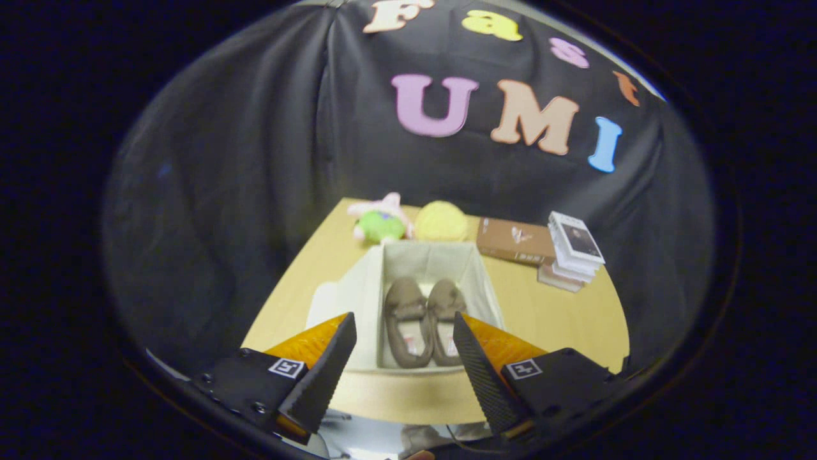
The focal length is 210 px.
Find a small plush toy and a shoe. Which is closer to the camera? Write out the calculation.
Small plush toy: at (441, 222), depth ≈ 58.7 cm
Shoe: at (404, 308), depth ≈ 36.0 cm
Depths: 36.0 < 58.7
Closer: shoe
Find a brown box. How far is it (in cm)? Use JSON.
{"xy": [517, 241], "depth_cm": 60.5}
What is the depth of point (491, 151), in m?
0.71
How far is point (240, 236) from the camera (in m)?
0.59
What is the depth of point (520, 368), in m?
0.06
